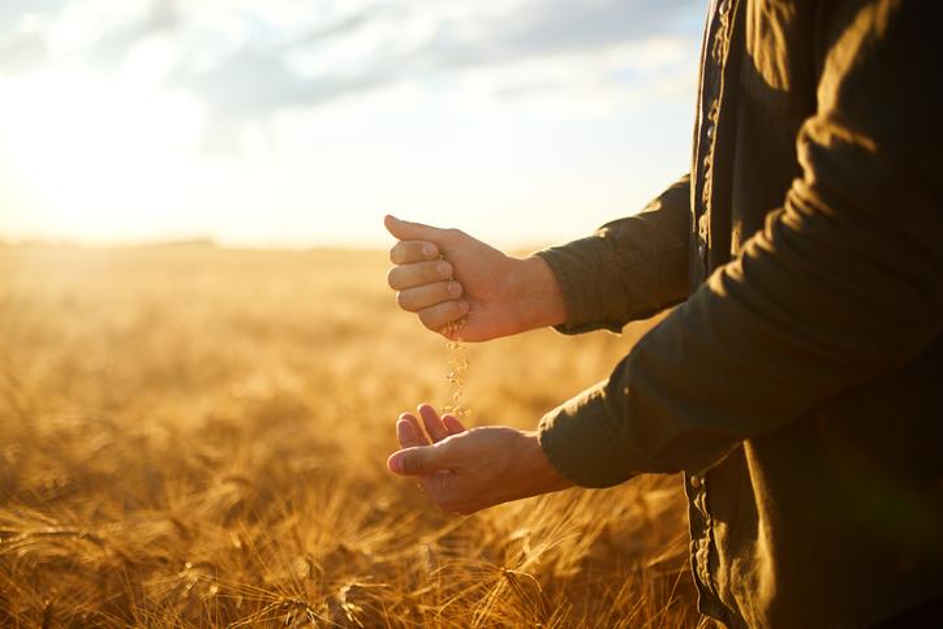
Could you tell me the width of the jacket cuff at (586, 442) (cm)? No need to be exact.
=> Measured across, the jacket cuff at (586, 442) comes to 11 centimetres.
